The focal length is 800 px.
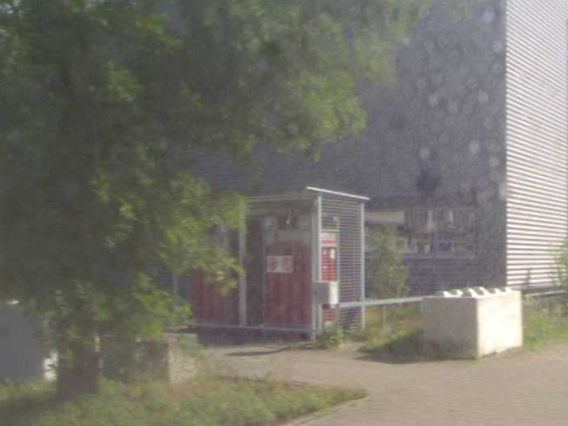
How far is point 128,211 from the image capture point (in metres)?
6.44

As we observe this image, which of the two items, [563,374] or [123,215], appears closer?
[123,215]

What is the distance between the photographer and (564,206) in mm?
20593

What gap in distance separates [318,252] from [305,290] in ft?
2.26

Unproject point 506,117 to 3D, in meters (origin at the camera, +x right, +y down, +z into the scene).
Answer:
(4.91, -2.02, 17.30)

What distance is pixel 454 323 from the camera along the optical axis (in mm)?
10276

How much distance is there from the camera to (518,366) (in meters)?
9.52

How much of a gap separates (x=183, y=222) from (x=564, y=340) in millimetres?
7367

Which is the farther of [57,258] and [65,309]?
[57,258]

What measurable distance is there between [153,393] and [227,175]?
1496cm

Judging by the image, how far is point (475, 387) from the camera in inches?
325

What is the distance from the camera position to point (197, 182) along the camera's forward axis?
8.34 meters

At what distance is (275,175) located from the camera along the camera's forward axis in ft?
69.1

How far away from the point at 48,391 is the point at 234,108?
3140 millimetres

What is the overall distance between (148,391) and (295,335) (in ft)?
20.2

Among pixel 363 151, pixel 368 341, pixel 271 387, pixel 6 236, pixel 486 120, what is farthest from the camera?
pixel 363 151

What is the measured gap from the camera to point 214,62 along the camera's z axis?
253 inches

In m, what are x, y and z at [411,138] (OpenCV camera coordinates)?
(3.04, -1.69, 18.72)

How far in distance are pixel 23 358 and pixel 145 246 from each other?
10.8ft

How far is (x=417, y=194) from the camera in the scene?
60.9 feet

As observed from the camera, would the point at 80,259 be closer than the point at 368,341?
Yes

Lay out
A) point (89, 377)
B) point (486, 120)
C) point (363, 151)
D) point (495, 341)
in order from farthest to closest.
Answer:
1. point (363, 151)
2. point (486, 120)
3. point (495, 341)
4. point (89, 377)

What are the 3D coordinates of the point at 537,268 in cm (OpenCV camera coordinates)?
(614, 129, 1875)
